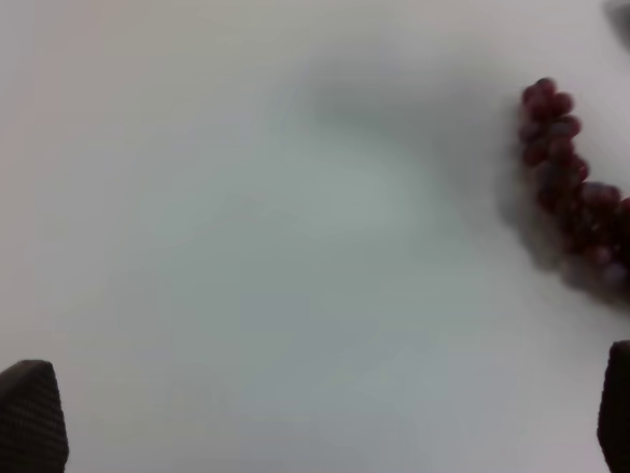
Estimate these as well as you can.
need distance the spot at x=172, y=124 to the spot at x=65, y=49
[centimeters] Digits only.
12.1
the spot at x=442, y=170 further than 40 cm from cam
yes
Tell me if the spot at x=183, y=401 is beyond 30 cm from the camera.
yes
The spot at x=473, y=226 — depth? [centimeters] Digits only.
51.1
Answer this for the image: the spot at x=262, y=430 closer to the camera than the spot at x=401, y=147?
yes
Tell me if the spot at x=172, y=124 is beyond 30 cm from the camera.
yes
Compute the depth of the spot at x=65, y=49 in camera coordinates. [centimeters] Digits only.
56.7
